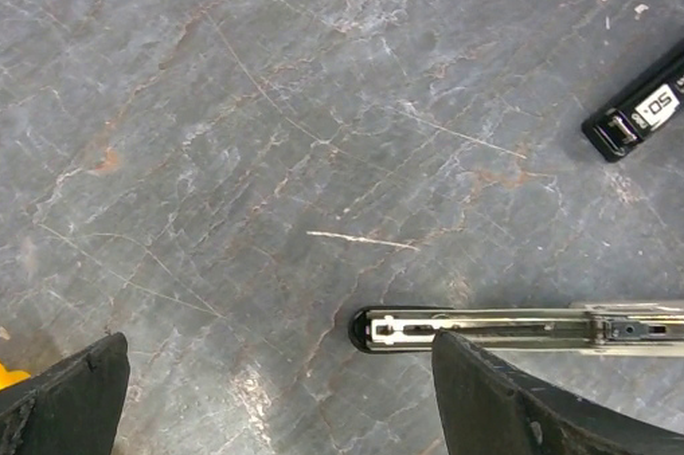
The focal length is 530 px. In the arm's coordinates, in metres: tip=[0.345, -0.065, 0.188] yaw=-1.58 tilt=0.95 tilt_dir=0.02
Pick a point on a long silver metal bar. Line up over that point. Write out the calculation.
Long silver metal bar: pixel (671, 328)
Going straight down, the gripper lands at: (293, 334)
Gap right in the picture ~ 0.216 m
Gap up in the picture ~ 0.003 m
Picture right, in the arm's axes = (cos(yaw), sin(yaw)) = (cos(-1.58), sin(-1.58)) = (-0.009, -1.000)
Picture up, in the arm's axes = (-sin(yaw), cos(yaw)) = (1.000, -0.009)
Move = gap right * picture right + gap up * picture up = 0.216 * (-0.009, -1.000) + 0.003 * (1.000, -0.009) = (0.001, -0.216) m
New position = tip + move = (0.345, -0.065) + (0.001, -0.216) = (0.346, -0.281) m
Distance to move = sqrt(0.001**2 + (-0.216)**2) = 0.216 m
Lined up before moving (within 0.02 m)? 0.216 >= 0.02, so no
